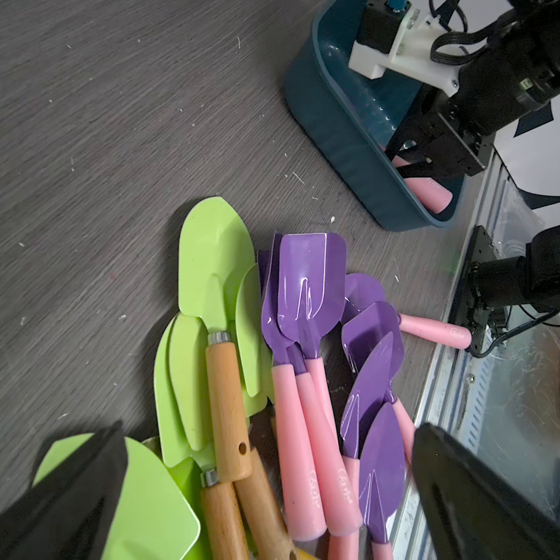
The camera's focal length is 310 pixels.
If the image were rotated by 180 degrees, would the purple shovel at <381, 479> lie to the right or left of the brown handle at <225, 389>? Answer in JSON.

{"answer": "left"}

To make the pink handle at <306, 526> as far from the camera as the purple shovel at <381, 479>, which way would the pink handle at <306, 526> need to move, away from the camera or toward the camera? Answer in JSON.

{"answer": "away from the camera"}

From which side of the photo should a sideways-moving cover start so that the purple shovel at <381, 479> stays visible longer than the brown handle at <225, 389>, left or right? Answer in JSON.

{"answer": "left"}

